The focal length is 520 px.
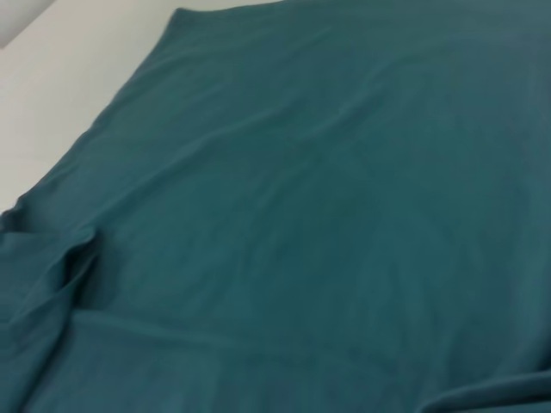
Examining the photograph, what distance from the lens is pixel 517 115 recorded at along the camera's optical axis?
0.392 metres

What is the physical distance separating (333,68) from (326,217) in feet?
0.653

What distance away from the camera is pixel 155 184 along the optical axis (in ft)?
1.557

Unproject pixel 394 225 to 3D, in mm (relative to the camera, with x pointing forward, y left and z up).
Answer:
(357, -78, -12)

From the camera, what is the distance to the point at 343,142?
43.5 centimetres

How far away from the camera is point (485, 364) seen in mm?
273

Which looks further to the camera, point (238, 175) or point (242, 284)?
point (238, 175)

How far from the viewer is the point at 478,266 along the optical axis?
1.034 ft

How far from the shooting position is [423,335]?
29.6 cm

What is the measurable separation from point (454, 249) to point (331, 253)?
0.079m

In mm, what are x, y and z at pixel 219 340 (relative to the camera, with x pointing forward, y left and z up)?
(337, 39, -85)

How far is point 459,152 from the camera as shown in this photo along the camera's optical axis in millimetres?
385

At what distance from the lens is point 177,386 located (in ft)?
1.060

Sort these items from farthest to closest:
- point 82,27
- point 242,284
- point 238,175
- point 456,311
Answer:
point 82,27 > point 238,175 > point 242,284 > point 456,311

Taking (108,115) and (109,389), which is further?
(108,115)

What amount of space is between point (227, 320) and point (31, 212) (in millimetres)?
264

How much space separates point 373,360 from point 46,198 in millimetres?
369

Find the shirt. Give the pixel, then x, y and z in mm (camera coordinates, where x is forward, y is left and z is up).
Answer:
(310, 224), at (382, -22, -12)
